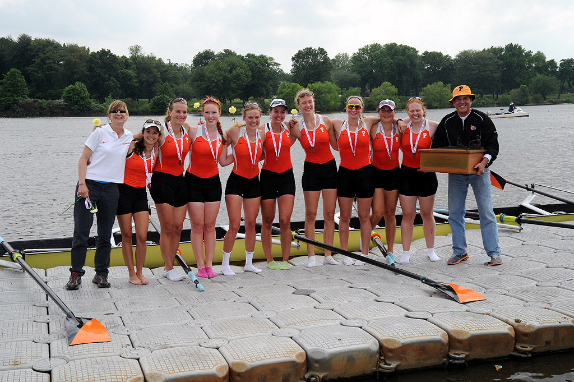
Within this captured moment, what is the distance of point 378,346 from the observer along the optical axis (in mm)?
3818

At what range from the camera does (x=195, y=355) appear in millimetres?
3502

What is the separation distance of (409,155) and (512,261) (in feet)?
5.74

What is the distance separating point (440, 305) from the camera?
178 inches

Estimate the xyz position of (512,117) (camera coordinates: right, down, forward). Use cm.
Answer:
(3134, -1023, 7081)

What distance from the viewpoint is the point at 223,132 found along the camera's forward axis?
5.65m

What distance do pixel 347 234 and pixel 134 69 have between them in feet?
250

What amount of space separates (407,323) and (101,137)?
10.7 ft

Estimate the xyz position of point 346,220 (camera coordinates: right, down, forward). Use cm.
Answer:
(72, 35, 615)

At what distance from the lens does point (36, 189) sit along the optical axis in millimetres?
20406

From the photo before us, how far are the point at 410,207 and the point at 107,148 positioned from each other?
3445mm

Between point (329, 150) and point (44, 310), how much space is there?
3365 millimetres

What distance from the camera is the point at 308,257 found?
671 cm

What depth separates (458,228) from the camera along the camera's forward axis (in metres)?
6.09

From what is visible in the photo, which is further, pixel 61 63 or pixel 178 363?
pixel 61 63

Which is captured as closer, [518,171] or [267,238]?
[267,238]

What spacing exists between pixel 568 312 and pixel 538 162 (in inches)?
1061

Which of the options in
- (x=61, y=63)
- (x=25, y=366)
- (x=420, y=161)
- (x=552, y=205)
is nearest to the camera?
(x=25, y=366)

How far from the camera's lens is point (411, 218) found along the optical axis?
609 cm

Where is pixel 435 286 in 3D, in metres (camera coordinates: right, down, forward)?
(1.44, 0.92, 4.92)

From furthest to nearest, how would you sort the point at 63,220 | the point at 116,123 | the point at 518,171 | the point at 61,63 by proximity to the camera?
1. the point at 61,63
2. the point at 518,171
3. the point at 63,220
4. the point at 116,123

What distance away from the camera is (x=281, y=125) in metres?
5.77

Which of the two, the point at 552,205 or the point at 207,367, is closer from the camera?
the point at 207,367
